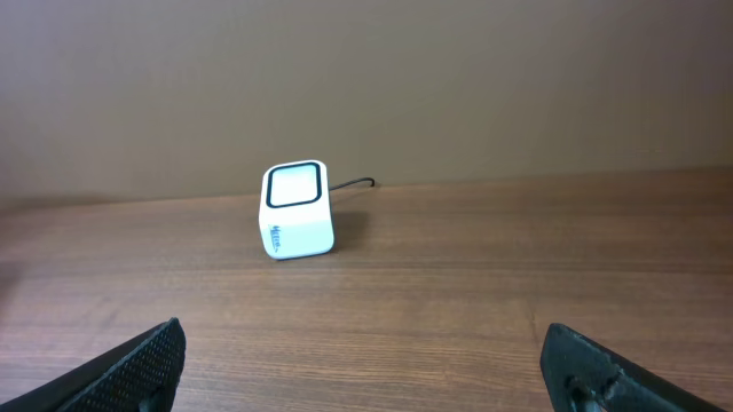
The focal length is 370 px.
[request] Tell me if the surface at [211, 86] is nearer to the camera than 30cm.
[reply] No
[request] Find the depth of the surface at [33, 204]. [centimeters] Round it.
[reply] Roughly 79cm
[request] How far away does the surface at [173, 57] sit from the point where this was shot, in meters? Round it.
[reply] Roughly 0.59m
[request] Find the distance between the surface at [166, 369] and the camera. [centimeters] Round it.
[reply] Roughly 9cm
